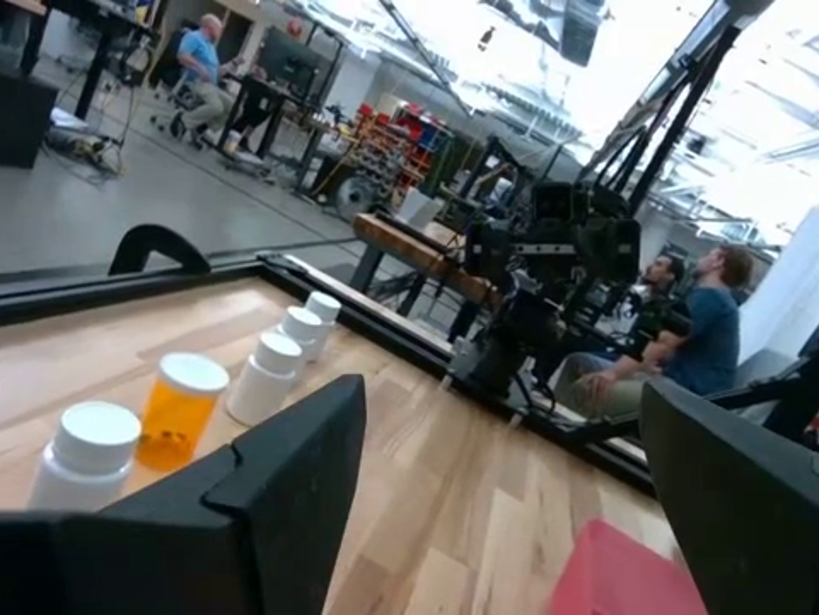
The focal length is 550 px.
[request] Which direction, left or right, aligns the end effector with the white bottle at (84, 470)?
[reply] Left.
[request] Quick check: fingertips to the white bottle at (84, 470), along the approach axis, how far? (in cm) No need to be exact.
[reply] Roughly 12 cm ahead of the tips.
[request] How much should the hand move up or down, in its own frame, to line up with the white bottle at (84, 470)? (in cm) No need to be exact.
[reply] That's 10 cm down, gripper frame.
